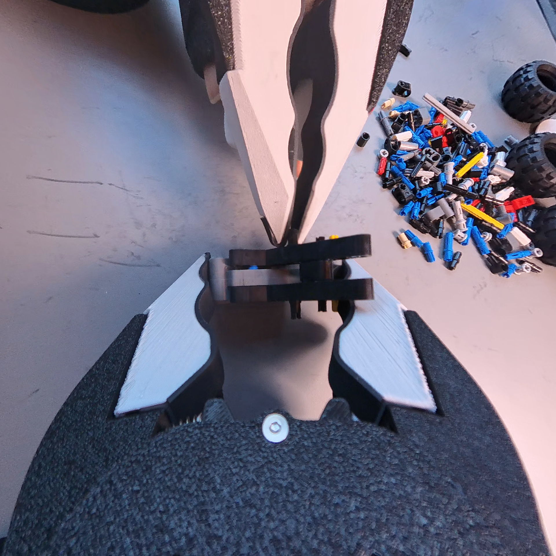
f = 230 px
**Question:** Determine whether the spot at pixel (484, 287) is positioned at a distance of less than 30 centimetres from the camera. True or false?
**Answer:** True

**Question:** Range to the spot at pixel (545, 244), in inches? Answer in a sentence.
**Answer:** The depth of the spot at pixel (545, 244) is 7.3 inches.

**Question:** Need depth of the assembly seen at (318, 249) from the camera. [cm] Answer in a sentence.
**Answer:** From the lens, the assembly seen at (318, 249) is about 9.6 centimetres away.

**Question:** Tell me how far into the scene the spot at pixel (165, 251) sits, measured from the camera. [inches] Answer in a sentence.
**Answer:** In camera coordinates, the spot at pixel (165, 251) has a depth of 5.9 inches.

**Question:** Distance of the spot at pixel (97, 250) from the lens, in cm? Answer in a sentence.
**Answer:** The camera sees the spot at pixel (97, 250) at a depth of 14.2 centimetres.

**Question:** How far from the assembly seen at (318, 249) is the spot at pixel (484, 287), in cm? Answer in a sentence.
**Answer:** The assembly seen at (318, 249) lies at a distance from the spot at pixel (484, 287) of about 16.9 centimetres.

